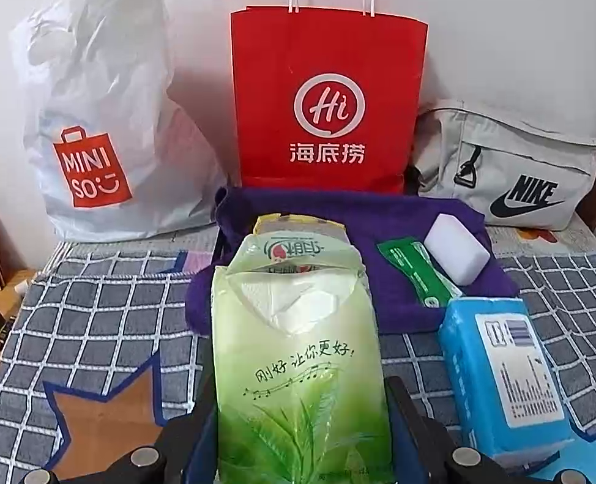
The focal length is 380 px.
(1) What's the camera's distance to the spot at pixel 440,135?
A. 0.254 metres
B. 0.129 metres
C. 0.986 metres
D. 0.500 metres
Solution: D.
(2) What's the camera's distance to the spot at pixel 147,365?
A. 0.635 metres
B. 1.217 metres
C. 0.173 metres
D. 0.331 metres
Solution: D.
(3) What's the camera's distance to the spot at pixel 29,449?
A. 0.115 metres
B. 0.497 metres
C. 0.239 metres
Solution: C.
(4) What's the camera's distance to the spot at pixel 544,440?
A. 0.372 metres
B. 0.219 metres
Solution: B.
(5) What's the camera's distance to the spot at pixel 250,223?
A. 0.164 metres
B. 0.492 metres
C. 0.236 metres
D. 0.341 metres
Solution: B.
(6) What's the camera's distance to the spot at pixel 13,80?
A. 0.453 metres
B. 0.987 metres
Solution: A.
